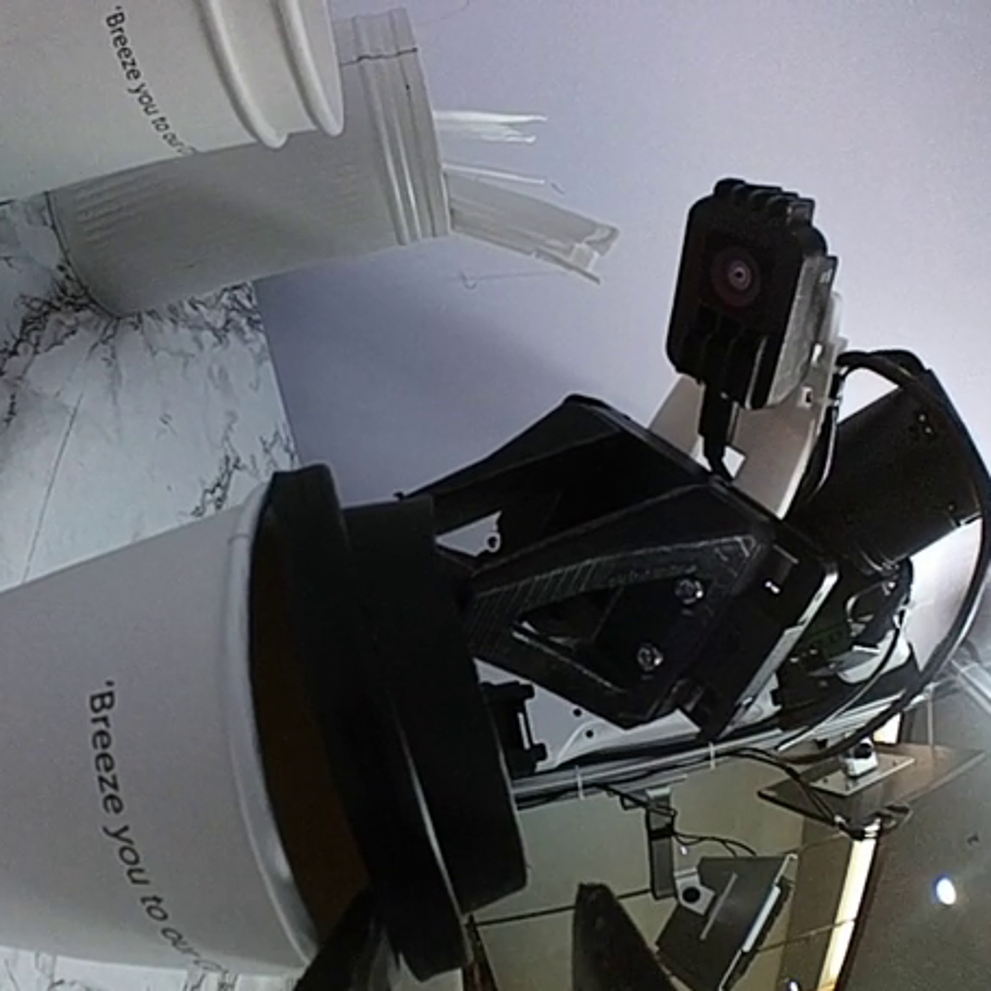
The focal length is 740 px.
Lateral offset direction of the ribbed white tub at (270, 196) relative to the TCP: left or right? left
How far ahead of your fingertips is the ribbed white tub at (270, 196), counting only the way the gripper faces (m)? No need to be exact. 0.22 m
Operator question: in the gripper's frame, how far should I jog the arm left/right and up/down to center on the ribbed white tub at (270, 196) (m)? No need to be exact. 0.08 m to the left, then 0.10 m up
